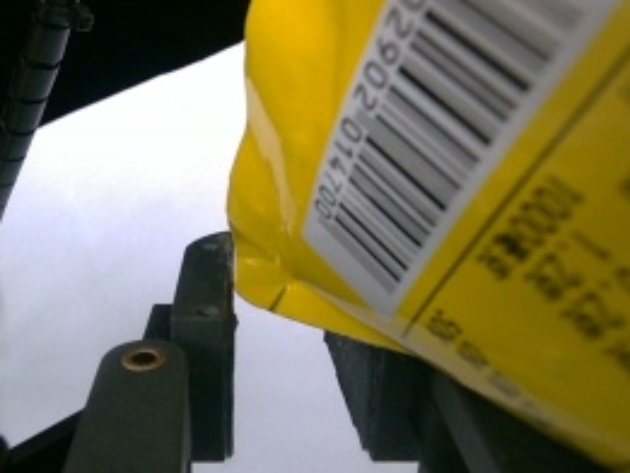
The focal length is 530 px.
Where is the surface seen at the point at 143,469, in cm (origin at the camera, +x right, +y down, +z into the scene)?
(-1.8, 2.5, 5.3)

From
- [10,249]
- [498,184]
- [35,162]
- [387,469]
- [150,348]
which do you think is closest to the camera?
[498,184]

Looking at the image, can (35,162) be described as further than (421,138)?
Yes

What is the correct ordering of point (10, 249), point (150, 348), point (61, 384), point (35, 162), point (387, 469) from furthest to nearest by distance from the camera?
point (35, 162), point (10, 249), point (61, 384), point (387, 469), point (150, 348)

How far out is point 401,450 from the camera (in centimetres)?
8.7

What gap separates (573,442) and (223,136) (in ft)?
1.061

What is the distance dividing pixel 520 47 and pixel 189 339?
58mm

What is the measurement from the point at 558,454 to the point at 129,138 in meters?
0.358

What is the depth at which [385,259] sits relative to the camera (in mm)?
64

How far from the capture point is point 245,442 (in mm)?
211

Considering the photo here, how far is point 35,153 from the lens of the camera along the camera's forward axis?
1.206 feet

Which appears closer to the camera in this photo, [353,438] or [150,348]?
[150,348]

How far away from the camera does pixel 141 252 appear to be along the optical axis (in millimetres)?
292

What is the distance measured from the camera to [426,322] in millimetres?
64

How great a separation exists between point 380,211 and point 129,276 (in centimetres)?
24.6

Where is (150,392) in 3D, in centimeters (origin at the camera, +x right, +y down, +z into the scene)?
(-2.1, 2.0, 6.5)

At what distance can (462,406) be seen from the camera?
6.7 cm

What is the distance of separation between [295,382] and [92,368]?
10.1 cm

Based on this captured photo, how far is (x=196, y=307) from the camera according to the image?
3.21 inches

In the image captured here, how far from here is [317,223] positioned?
70mm

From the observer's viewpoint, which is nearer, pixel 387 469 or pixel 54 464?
pixel 54 464

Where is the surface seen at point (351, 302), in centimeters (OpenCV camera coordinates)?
(0.5, 0.9, 7.2)
